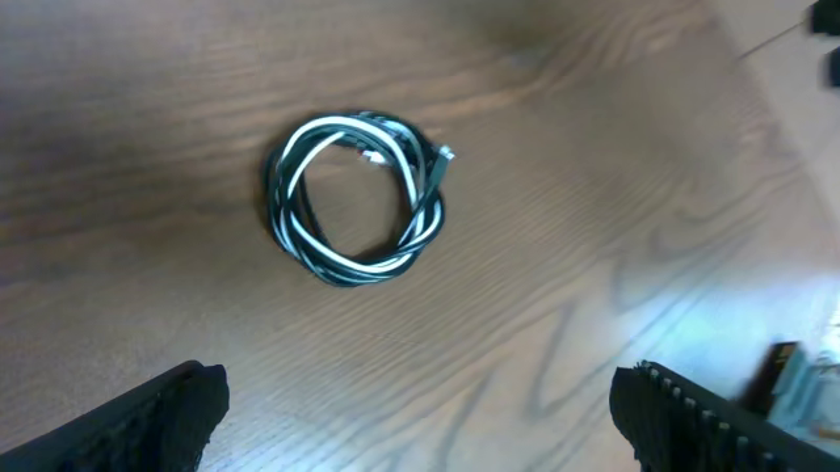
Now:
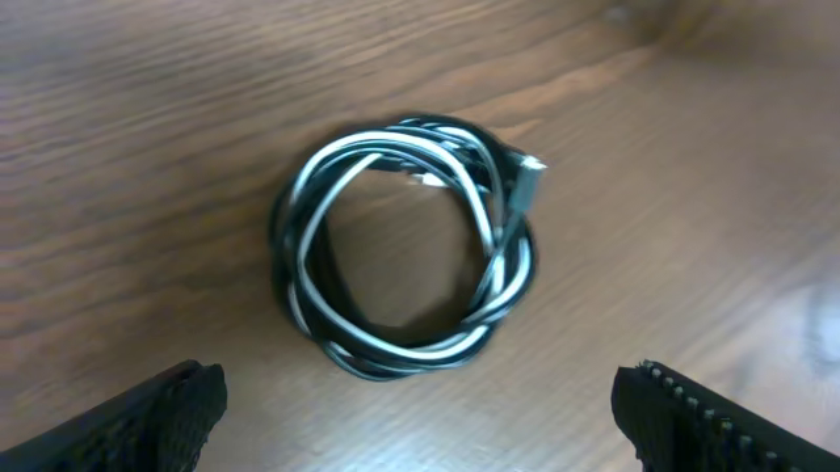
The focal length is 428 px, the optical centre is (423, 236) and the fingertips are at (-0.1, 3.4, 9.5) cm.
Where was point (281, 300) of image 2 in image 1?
[269, 227]
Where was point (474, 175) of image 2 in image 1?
[407, 156]
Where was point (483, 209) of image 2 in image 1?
[412, 180]
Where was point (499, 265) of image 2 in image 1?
[420, 217]
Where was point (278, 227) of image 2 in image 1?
[271, 176]
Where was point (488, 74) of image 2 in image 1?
[419, 89]
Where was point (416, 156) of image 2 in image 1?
[370, 138]
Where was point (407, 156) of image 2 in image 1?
[363, 137]
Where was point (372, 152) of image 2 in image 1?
[339, 131]
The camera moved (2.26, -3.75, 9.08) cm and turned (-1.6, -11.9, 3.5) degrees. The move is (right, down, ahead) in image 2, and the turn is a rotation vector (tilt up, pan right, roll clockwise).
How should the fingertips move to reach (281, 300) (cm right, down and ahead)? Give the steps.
Match in image 1: (269, 227)
Lens distortion: small
Corrected for the turn = (269, 227) rotated by (1.6, 11.9, -3.5) degrees = (363, 222)
Disparity in x = 363 - 281 = 82 px
Pixels from centre = 363 - 423 = -60 px
Depth = (focal length * move right - pixels from centre * move ahead) / disparity = (428 * 2.26 - (-60) * 9.08) / 82 = (967.28 - (-544.8)) / 82 = 1512.08 / 82 = 18.4 cm
Right of the camera = (x - centre x) * depth / focal length = (281 - 423) * 18.4 / 428 = -6.1 cm
Down from the camera = (y - centre y) * depth / focal length = (300 - 236) * 18.4 / 428 = 2.8 cm
From the fingertips = (right, down, depth) - fingertips = (-6.1, 2.8, 18.4) - (-0.1, 3.4, 9.5) = (-6.0, -0.6, 8.9) cm
Would the fingertips close on that exact spot? no
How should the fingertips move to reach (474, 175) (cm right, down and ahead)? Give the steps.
Match in image 1: (407, 156)
Lens distortion: small
Corrected for the turn = (407, 156) rotated by (1.6, 11.9, -3.5) degrees = (491, 141)
Disparity in y = 141 - 175 = -34 px
Pixels from centre = 141 - 236 = -95 px
Depth = (focal length * move down - pixels from centre * move ahead) / disparity = (428 * (-3.75) - (-95) * 9.08) / (-34) = (-1605 - (-862.6)) / (-34) = -742.4 / (-34) = 21.8 cm
Right of the camera = (x - centre x) * depth / focal length = (474 - 423) * 21.8 / 428 = 2.6 cm
Down from the camera = (y - centre y) * depth / focal length = (175 - 236) * 21.8 / 428 = -3.1 cm
From the fingertips = (right, down, depth) - fingertips = (2.6, -3.1, 21.8) - (-0.1, 3.4, 9.5) = (2.7, -6.5, 12.3) cm
Would the fingertips close on that exact spot? no
